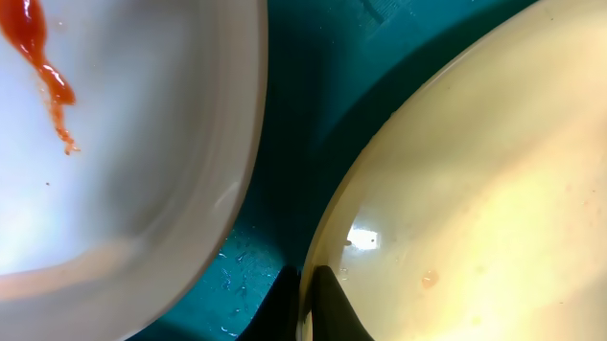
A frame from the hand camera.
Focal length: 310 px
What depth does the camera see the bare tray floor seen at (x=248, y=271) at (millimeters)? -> Roughly 102 millimeters.
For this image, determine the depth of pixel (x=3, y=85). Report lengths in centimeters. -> The depth is 7.0 centimeters.
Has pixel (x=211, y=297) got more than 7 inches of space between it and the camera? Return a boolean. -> false
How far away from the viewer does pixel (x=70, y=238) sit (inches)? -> Estimated at 3.5 inches.
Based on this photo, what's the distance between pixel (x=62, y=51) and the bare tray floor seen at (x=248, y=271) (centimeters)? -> Looks like 7.7 centimeters.
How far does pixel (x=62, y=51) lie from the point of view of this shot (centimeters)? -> Looks like 6.8 centimeters.
